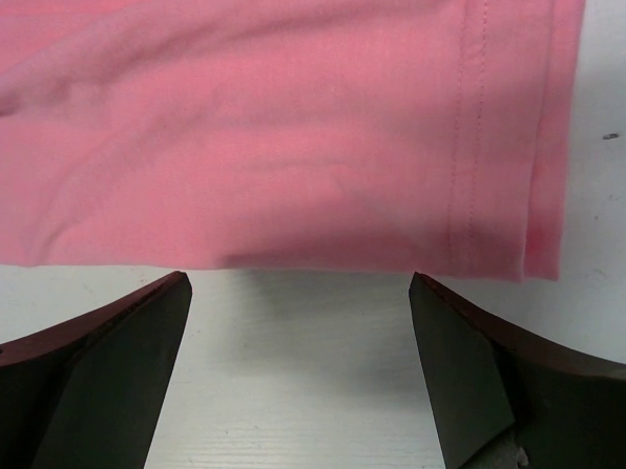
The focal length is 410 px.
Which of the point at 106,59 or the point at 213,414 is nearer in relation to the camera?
the point at 106,59

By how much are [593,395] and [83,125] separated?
0.633ft

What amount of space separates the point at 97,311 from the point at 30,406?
3.8cm

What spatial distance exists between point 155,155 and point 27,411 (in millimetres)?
122

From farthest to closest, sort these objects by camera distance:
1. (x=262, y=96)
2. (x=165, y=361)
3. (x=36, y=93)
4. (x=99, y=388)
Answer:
(x=36, y=93), (x=262, y=96), (x=165, y=361), (x=99, y=388)

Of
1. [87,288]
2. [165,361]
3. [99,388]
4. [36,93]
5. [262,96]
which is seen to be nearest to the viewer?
[99,388]

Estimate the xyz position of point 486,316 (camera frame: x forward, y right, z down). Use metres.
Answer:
(0.101, 0.043, 0.020)

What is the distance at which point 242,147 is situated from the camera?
16.0 cm

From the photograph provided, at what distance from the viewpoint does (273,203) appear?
164mm

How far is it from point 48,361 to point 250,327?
0.12m

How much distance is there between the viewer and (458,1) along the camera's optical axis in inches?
4.96

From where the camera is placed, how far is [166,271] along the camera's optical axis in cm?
19.0

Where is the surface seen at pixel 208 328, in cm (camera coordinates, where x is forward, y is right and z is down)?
(19.5, -5.0, 4.5)

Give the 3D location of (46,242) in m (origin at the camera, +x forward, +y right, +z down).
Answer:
(0.201, -0.131, 0.004)

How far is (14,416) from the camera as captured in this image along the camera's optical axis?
0.06 m

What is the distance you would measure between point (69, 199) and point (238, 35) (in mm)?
111

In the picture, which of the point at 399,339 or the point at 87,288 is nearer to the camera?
the point at 399,339

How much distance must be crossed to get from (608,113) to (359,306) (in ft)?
0.36

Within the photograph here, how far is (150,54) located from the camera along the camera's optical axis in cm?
15.6

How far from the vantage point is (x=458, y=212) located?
0.482 ft

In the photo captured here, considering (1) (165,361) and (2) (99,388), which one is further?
(1) (165,361)

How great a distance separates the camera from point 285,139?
0.507 feet

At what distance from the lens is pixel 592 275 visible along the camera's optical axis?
14.3 centimetres
